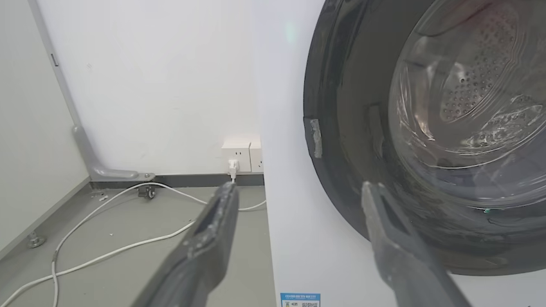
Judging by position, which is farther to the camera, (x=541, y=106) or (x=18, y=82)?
(x=18, y=82)

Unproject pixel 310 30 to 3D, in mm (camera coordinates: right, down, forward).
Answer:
(40, -130, 338)

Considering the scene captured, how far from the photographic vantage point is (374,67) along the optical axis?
33.2 cm

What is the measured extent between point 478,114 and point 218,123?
0.821 metres

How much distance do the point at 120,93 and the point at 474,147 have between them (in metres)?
1.013

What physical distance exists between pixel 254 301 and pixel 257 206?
37.0 centimetres

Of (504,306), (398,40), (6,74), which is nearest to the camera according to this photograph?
(398,40)

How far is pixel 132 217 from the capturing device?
108.9 centimetres

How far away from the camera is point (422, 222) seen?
0.397m

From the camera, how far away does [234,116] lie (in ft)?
3.504

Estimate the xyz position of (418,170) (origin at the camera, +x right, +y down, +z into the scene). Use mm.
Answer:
(195, 21, 407)

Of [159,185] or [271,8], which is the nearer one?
[271,8]

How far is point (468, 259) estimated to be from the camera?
40.3 cm

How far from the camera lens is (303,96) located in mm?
348

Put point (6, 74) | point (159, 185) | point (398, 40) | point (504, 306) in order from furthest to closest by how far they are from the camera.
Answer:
1. point (159, 185)
2. point (6, 74)
3. point (504, 306)
4. point (398, 40)

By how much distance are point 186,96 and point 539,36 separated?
91.9 cm

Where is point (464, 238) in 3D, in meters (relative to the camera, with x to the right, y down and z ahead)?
(0.259, 0.115, 0.397)

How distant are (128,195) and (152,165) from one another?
146 millimetres

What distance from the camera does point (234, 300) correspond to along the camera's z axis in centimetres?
72.7

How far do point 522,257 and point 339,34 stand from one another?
388 mm

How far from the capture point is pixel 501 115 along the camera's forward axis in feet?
1.316

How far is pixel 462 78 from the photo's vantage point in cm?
38.6

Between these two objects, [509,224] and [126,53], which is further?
[126,53]
